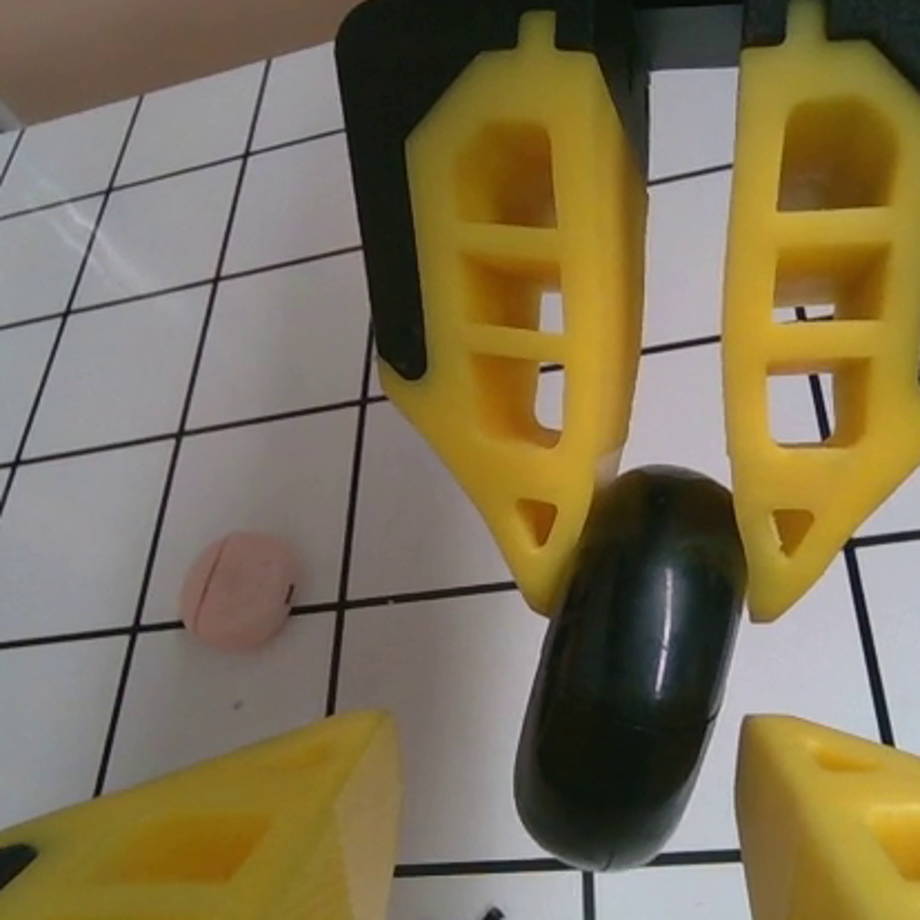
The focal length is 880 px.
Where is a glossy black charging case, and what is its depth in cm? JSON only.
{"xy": [627, 678], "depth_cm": 9.2}
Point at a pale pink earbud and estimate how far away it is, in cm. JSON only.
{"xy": [243, 587], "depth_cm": 35.5}
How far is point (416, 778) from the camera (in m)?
0.316
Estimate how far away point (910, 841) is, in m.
0.071
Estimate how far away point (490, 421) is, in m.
0.101
